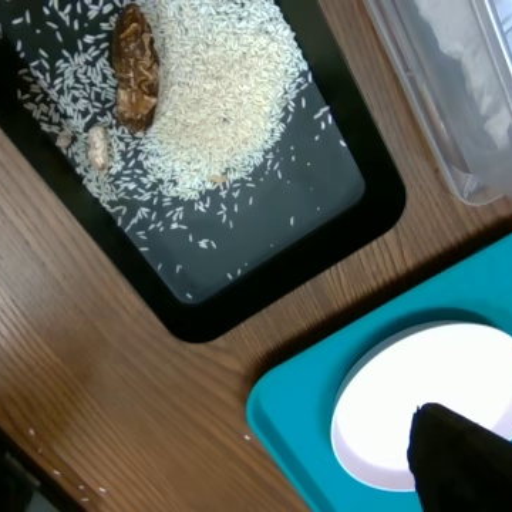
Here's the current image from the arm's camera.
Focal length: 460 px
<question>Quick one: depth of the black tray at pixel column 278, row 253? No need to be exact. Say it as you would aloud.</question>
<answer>Thirty-five centimetres</answer>
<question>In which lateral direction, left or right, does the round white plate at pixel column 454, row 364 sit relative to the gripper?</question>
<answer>Right</answer>
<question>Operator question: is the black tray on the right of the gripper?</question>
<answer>Yes</answer>
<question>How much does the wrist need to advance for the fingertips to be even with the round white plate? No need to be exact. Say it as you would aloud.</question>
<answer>Twenty-five centimetres</answer>
